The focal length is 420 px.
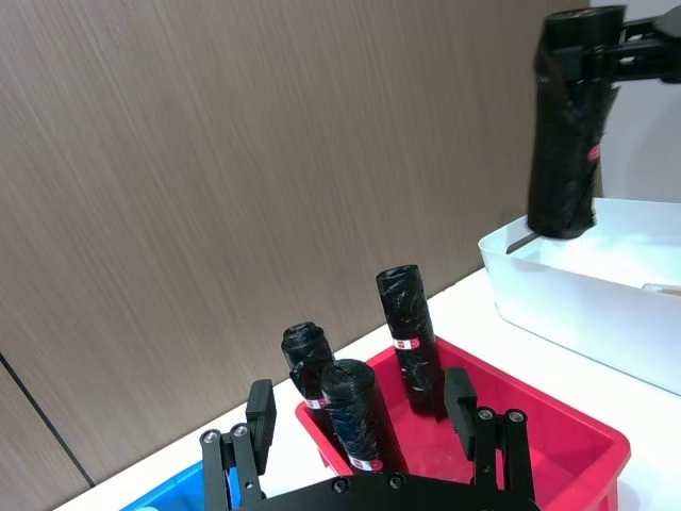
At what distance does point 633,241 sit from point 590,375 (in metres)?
0.221

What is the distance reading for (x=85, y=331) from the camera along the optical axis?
1.575 feet

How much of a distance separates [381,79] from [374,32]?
2.41 inches

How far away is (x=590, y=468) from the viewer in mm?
279

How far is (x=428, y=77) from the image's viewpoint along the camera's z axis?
2.044 ft

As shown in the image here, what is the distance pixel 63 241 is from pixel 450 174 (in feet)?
1.771

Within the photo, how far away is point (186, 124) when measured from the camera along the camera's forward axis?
489 mm

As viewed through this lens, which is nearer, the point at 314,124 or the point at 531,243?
the point at 314,124

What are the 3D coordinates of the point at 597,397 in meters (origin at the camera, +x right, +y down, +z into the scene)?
(0.260, 0.151, 0.423)

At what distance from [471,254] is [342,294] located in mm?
256

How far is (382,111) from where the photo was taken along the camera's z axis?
1.967 ft

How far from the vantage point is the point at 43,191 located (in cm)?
43.8

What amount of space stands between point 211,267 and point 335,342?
223 millimetres

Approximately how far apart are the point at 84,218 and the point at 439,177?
1.619 ft

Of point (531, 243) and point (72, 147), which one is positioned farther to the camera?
point (531, 243)

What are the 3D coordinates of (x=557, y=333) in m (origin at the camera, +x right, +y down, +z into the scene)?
(0.257, 0.101, 0.498)

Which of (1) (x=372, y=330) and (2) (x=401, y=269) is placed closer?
(2) (x=401, y=269)

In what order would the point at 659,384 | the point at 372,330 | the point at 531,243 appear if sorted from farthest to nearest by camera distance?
the point at 372,330 → the point at 531,243 → the point at 659,384

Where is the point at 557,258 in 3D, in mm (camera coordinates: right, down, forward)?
(326, 14, 632)

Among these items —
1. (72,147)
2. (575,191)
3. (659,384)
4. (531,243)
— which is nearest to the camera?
(575,191)

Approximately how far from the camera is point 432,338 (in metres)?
0.451

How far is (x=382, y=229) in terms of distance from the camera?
2.093 feet

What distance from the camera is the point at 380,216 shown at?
631mm
